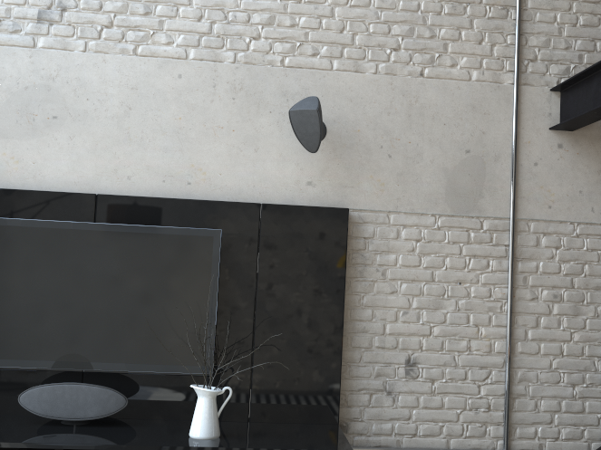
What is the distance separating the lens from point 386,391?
4.47 meters

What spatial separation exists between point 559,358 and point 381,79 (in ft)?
6.21

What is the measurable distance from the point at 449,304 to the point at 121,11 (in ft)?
8.07

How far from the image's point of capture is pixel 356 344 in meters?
4.47

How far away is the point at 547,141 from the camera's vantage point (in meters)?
4.60

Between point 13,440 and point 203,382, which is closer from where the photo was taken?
point 13,440

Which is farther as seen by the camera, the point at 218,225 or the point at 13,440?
the point at 218,225

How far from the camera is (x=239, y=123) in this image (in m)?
4.48

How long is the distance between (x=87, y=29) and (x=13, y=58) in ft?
1.40

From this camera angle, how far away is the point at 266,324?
435cm

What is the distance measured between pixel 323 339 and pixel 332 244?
1.71 feet

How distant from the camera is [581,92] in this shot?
4321mm

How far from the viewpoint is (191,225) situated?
14.3 feet

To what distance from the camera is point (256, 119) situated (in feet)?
14.7

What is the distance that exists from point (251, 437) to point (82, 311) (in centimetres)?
110

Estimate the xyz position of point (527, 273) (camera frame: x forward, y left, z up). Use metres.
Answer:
(4.56, -1.30, -0.28)

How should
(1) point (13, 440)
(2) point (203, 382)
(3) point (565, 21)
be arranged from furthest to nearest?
(3) point (565, 21) > (2) point (203, 382) > (1) point (13, 440)

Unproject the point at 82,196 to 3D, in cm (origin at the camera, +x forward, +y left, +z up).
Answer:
(431, 116, 16)

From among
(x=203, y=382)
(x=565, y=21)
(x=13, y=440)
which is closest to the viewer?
(x=13, y=440)

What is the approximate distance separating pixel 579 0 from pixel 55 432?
12.2 ft

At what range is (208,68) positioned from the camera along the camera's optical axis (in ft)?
14.7

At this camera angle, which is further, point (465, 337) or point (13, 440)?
point (465, 337)

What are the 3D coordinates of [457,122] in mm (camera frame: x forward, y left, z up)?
(4565, -903, 589)
